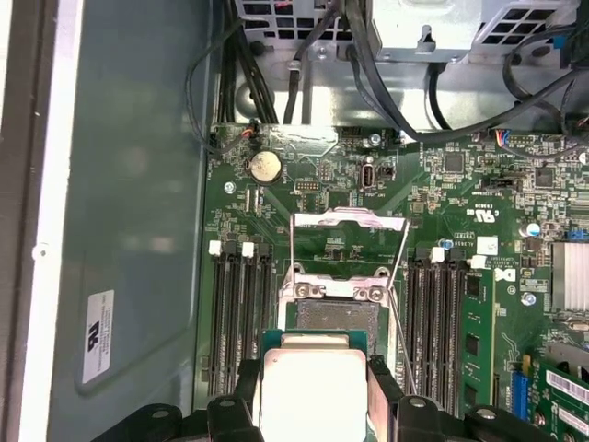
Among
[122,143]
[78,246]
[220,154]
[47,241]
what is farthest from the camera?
[220,154]

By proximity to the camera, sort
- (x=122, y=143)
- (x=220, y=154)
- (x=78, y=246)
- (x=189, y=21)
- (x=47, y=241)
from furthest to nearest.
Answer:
(x=220, y=154) → (x=189, y=21) → (x=122, y=143) → (x=78, y=246) → (x=47, y=241)

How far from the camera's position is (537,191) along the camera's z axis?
234 millimetres

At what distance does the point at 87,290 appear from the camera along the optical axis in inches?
4.78

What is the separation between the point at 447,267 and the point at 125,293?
0.183 meters

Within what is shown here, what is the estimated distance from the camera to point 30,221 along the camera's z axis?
0.092 metres

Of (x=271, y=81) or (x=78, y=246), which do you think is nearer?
(x=78, y=246)

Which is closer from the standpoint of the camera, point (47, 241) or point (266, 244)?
point (47, 241)

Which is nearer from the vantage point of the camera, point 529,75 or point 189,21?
point 189,21

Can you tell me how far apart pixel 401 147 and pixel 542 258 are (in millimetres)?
114

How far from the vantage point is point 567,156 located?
0.235 m

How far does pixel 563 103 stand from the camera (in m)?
0.229

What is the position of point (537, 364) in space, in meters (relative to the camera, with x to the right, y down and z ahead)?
(0.142, 0.081, 0.209)

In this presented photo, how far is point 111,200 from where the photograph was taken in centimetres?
13.3

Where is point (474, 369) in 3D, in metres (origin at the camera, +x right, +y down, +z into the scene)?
(0.106, 0.084, 0.211)

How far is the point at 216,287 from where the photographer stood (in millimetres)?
235

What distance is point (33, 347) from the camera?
90 millimetres

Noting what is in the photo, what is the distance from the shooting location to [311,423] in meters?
0.140

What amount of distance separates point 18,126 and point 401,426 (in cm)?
12.7

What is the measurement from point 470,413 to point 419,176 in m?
0.163

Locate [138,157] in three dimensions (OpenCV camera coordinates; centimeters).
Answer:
(-6.4, -2.8, 15.2)

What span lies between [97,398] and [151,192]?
0.085 m

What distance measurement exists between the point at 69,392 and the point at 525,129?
29.2 centimetres
